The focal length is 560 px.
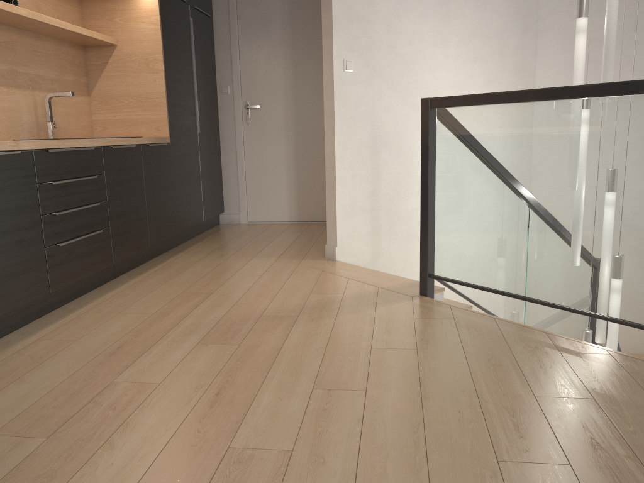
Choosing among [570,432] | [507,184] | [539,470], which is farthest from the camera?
[507,184]

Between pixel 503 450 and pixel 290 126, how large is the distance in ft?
13.6

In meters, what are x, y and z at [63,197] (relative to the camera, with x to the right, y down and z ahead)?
(-1.31, -0.22, 2.82)

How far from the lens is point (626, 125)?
6.63ft

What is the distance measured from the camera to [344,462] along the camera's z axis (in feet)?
4.78

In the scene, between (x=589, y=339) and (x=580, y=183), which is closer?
(x=580, y=183)

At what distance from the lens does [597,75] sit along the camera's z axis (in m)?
4.79

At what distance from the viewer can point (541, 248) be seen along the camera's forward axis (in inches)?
92.7

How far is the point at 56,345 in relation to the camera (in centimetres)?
234

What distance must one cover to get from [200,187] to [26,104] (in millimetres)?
1619

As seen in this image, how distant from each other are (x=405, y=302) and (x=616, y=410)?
4.01ft

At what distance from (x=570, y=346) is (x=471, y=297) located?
982 millimetres

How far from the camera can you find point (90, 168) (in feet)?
10.1

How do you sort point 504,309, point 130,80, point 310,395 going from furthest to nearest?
point 130,80
point 504,309
point 310,395

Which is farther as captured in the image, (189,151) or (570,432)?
(189,151)

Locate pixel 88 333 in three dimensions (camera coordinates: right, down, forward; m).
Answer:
(-1.04, 0.41, 2.48)

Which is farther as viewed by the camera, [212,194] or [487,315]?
[212,194]

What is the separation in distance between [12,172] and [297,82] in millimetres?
3136

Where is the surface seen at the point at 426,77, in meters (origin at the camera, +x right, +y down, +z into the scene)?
(0.76, -1.19, 4.04)

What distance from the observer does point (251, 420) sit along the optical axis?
168cm

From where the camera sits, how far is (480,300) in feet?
10.5

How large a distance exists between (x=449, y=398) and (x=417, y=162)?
2.57m

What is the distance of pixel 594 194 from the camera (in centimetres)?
215
